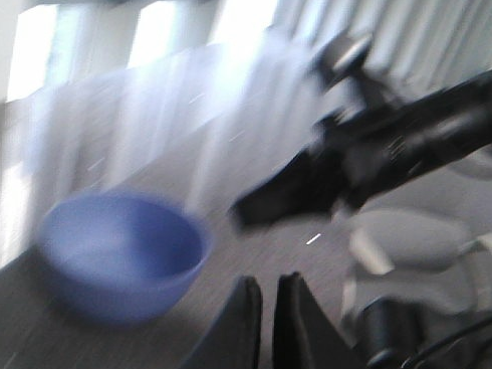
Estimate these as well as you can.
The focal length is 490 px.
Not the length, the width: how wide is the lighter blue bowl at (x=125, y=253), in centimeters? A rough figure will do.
14 centimeters wide.
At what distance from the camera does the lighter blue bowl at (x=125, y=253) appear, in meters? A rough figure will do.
Around 0.50 meters.
